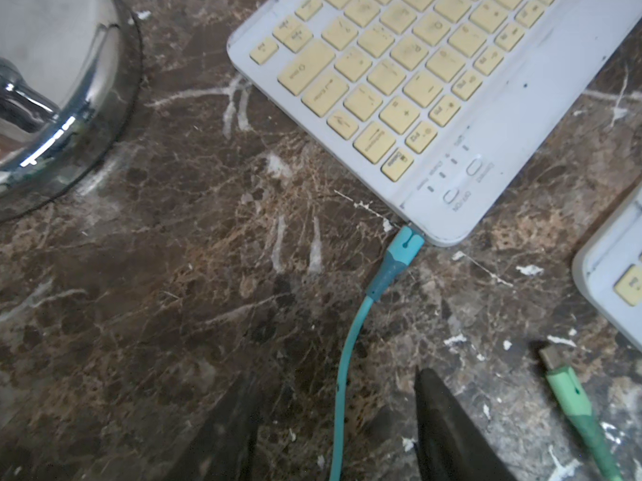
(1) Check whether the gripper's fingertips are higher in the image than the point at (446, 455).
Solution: Yes.
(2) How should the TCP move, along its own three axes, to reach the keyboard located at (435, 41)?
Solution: The move that takes the tool tip to the keyboard located at (435, 41), in its own frame, is 1.9 inches to the right, 3.4 inches up and 4.4 inches forward.
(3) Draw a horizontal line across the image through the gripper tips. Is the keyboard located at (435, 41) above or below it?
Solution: In the image, the keyboard located at (435, 41) is above the gripper tips.
